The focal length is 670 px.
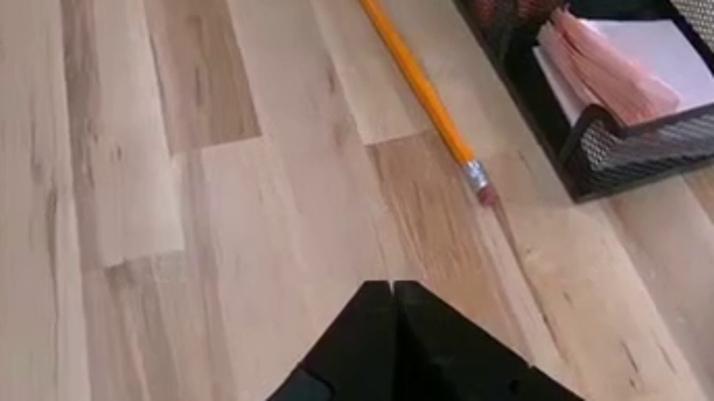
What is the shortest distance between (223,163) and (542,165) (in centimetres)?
14.4

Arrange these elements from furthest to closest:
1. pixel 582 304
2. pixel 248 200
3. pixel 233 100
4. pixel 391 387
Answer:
pixel 233 100
pixel 248 200
pixel 582 304
pixel 391 387

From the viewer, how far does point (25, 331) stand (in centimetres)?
25.8

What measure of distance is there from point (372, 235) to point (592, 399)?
105 mm

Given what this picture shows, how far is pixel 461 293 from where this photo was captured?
271mm

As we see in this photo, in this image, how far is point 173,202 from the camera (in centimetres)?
29.1

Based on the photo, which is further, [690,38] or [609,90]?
[690,38]

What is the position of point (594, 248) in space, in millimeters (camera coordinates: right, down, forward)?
(99, 20, 284)

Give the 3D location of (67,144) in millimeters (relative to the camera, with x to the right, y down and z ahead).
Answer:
(-134, -26, 306)

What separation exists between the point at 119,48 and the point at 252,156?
100 millimetres

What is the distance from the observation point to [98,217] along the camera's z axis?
11.26 inches

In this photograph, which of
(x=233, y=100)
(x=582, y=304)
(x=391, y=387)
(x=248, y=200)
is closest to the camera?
(x=391, y=387)

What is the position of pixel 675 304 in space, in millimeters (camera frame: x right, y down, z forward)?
(127, 41, 272)

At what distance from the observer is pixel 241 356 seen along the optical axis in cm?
25.5

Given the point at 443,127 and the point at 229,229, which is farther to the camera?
the point at 443,127

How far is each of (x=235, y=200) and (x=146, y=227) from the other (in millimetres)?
39

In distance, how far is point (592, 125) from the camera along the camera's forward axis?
0.27 metres

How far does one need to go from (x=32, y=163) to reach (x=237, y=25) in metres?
0.12

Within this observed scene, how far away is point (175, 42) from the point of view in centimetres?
34.1

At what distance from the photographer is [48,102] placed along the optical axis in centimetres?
31.9

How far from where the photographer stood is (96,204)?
0.29 m

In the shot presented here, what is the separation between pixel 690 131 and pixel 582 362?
0.335ft
